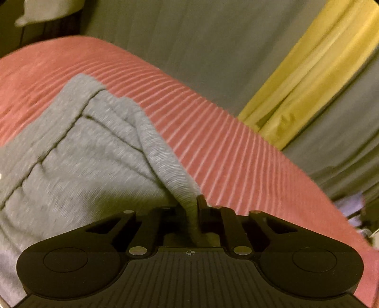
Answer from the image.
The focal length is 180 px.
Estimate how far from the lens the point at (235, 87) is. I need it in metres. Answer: The estimated depth of the point at (235, 87) from the camera is 0.941 metres.
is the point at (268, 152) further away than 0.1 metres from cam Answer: Yes
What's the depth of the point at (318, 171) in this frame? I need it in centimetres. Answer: The estimated depth of the point at (318, 171) from the camera is 103.4 centimetres.
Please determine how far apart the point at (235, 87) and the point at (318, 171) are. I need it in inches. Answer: The straight-line distance between the point at (235, 87) and the point at (318, 171) is 33.6 inches.
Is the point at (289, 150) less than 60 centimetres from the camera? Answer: No
